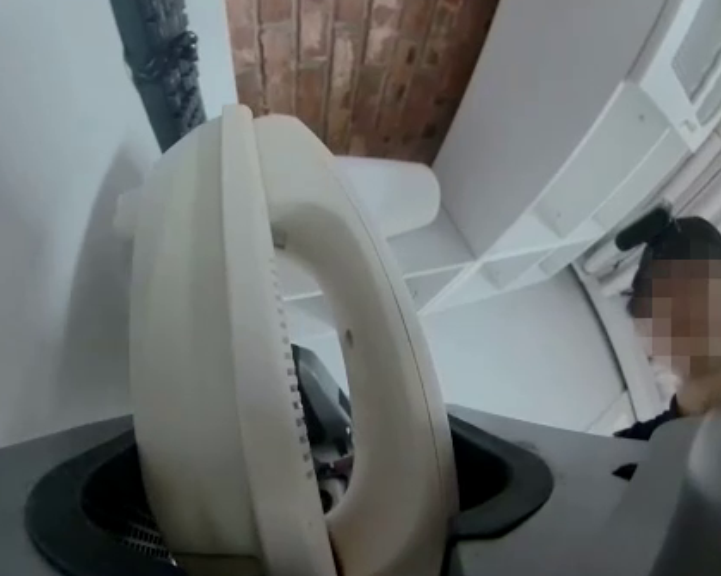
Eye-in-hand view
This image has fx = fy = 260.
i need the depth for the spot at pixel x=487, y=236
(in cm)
About 50.5cm from the camera.
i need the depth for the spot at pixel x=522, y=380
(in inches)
45.9in.
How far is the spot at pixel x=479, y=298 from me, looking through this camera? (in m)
Around 0.877m.
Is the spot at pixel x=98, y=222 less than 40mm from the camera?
no
